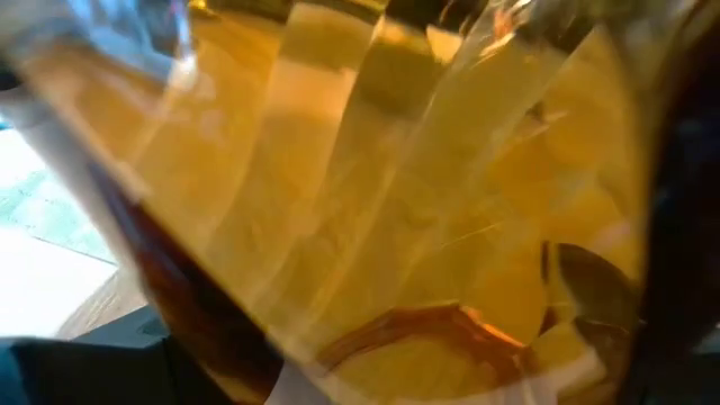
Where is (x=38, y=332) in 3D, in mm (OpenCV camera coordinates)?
(-205, 80, 228)

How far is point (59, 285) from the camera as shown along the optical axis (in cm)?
25.3

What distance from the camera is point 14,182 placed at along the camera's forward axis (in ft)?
1.05

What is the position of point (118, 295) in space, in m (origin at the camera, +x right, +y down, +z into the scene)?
(-0.169, 0.062, 0.251)

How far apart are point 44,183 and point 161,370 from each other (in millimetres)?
364

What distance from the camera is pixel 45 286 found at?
0.25m

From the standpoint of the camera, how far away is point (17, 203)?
0.30 metres

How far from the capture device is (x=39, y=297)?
0.805 ft

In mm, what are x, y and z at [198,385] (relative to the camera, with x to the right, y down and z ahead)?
(-30, 33, 66)

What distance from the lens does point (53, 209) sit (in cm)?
29.9

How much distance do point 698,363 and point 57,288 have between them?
33.0 centimetres

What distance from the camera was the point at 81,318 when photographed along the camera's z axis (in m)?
0.24

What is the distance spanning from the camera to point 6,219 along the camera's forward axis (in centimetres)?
29.0

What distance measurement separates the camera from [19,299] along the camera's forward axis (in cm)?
24.3

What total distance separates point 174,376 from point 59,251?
292 millimetres
